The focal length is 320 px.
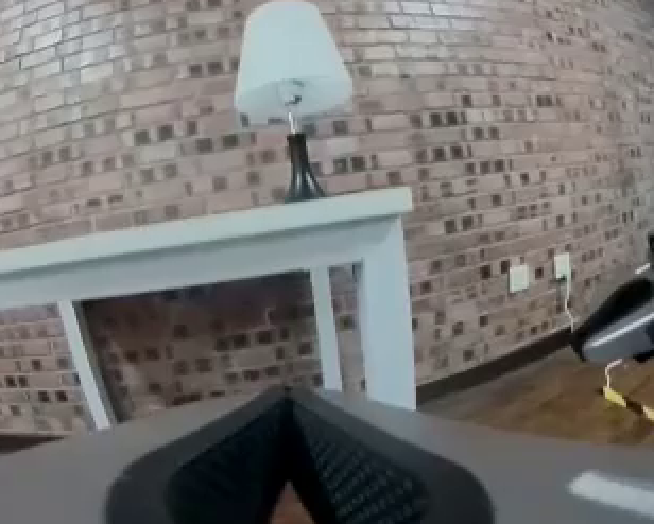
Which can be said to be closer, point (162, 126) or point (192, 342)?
point (162, 126)

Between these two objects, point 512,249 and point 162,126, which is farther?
point 512,249

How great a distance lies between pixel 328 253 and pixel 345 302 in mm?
675

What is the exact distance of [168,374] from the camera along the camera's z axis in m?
0.92

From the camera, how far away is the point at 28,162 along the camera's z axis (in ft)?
2.38

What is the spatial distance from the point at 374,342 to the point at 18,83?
129.3 cm

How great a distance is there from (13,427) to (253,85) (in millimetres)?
1448

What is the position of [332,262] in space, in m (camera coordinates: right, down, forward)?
(0.006, 0.000, 0.362)

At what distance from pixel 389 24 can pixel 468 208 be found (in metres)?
0.69

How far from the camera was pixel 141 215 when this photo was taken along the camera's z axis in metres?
0.84

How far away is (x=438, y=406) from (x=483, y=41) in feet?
4.47

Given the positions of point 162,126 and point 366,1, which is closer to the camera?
point 162,126

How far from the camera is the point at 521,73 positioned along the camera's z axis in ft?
3.52

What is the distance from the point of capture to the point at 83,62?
722 millimetres

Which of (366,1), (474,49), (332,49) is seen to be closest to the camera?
(332,49)

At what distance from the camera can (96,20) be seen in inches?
27.76

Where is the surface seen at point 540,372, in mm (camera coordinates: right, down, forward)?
(864, 455, 1182)

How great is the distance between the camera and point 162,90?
2.628 ft

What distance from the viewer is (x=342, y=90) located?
0.53 m

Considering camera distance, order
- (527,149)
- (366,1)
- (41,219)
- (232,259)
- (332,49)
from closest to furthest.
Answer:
(232,259) < (332,49) < (41,219) < (366,1) < (527,149)

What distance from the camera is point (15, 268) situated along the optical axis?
0.868ft

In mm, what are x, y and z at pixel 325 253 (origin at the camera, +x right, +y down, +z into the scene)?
(-1, -9, 359)

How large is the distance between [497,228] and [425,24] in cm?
78.0
